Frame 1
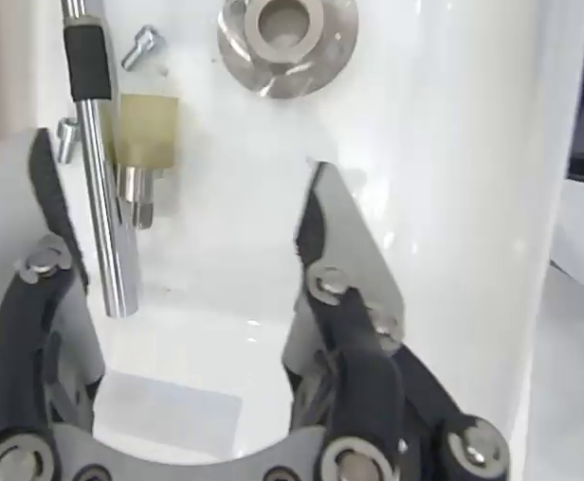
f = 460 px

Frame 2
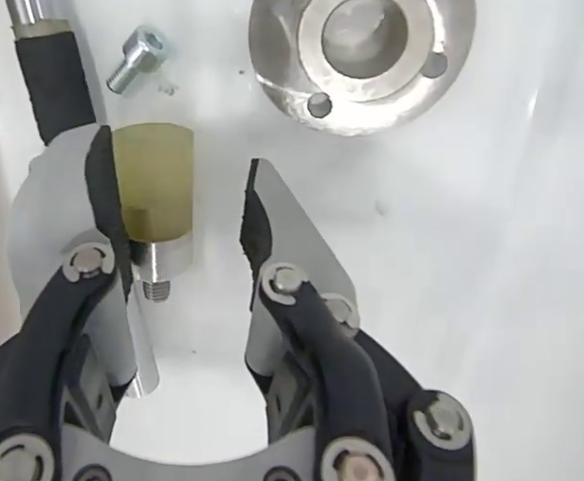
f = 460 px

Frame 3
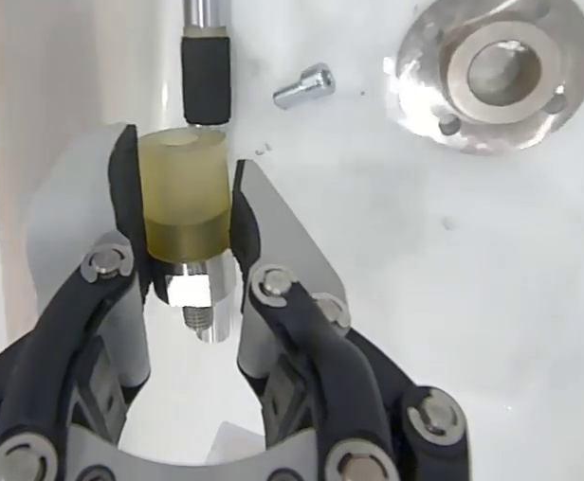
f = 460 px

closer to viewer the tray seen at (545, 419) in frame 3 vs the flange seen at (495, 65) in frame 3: the flange
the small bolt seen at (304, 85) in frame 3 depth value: 17 centimeters
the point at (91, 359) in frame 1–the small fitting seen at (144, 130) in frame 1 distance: 12 centimeters
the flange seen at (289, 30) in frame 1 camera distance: 18 centimeters
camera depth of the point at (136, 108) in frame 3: 19 centimeters
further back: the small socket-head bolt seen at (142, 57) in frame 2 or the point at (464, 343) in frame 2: the point at (464, 343) in frame 2
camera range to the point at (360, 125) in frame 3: 17 centimeters
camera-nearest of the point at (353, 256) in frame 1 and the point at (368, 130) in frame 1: the point at (353, 256) in frame 1
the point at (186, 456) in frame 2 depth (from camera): 22 centimeters
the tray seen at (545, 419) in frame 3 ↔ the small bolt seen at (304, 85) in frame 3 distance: 16 centimeters
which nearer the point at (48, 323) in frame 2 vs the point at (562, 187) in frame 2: the point at (48, 323) in frame 2
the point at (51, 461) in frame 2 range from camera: 6 centimeters
